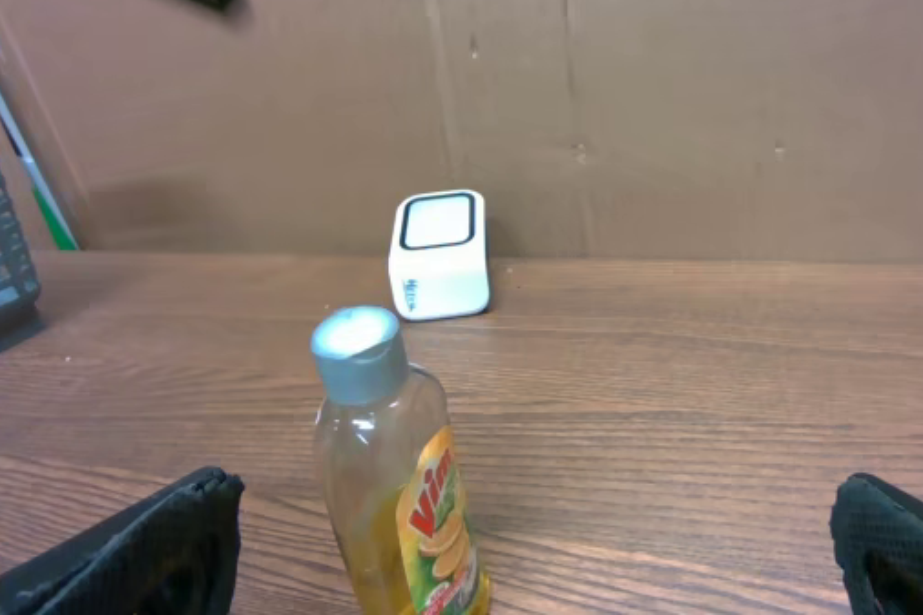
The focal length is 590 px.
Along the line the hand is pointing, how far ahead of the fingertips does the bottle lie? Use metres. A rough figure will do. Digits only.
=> 0.10
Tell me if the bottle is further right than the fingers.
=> no
